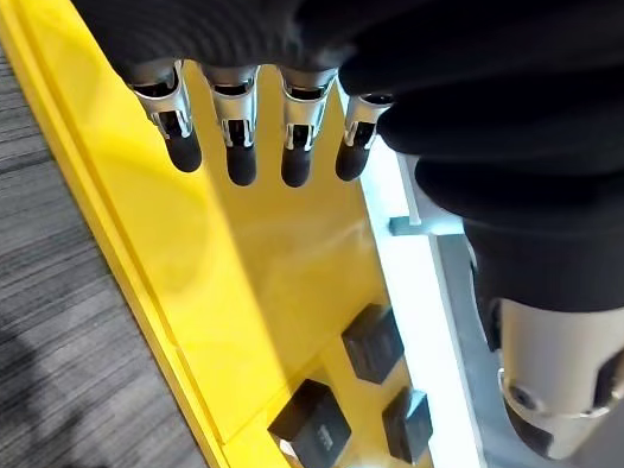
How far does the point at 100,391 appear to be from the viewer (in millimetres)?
555

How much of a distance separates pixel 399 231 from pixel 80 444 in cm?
63.5

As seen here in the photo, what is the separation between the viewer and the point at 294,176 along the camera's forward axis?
0.639 ft

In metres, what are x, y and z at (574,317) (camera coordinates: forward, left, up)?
(0.070, -0.051, -0.016)

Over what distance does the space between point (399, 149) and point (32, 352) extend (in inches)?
24.07

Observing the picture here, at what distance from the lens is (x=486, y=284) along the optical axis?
0.260ft

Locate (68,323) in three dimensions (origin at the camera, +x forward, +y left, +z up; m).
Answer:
(0.526, 0.355, -0.130)

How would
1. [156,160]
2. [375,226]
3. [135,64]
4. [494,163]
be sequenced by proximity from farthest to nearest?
[375,226], [156,160], [135,64], [494,163]

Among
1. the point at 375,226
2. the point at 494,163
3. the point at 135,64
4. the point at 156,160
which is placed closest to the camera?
the point at 494,163

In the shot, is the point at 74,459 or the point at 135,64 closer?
the point at 135,64

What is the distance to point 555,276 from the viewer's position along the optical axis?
0.213 ft

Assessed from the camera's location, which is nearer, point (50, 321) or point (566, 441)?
point (566, 441)

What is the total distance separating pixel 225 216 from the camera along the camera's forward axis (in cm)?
45.2

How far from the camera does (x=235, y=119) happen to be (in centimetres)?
14.5

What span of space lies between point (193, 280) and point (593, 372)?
0.401 m

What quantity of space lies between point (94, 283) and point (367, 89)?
1.971 ft

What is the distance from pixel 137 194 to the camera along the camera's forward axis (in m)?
0.381

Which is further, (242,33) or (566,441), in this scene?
(566,441)

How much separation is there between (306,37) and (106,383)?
0.647 metres

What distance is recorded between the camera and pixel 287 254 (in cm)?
52.3

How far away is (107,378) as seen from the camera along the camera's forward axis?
0.562 meters

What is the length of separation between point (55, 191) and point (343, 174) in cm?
51.1

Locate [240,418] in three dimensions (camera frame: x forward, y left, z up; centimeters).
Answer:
(47.6, 9.5, -24.2)
